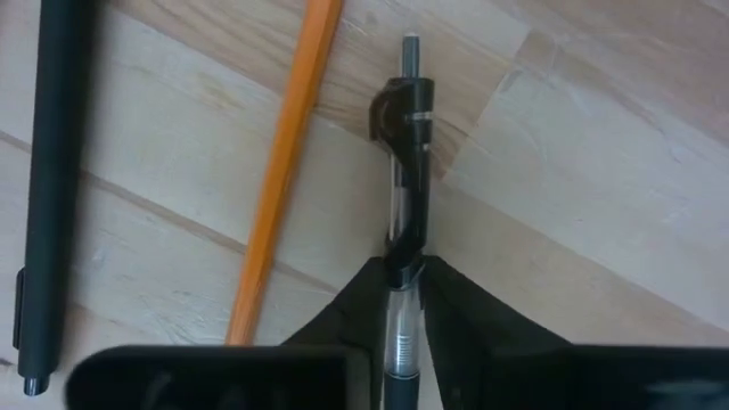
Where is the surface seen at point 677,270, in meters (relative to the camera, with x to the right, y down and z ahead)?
(0.083, 0.017, 0.099)

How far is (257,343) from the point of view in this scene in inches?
4.14

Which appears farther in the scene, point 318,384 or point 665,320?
point 665,320

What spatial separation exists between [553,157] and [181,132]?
89 millimetres

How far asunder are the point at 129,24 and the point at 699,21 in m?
0.124

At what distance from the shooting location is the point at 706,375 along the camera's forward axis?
0.117 ft

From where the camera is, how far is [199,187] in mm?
91

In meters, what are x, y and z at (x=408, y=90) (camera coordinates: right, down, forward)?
(0.009, -0.025, 0.080)

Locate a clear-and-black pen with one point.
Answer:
[407, 182]

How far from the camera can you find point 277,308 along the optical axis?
0.102 metres

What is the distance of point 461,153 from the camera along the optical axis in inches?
3.51

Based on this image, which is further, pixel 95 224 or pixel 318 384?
pixel 95 224

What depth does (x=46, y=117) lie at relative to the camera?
83 mm

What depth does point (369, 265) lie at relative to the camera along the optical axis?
9.6 cm

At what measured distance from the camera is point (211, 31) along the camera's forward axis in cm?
8.0

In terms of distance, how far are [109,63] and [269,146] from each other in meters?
0.039

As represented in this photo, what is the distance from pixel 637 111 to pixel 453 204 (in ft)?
0.156

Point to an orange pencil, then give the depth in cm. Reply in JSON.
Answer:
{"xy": [285, 171], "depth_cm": 8.8}

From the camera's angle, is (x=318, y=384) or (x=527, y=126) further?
(x=527, y=126)
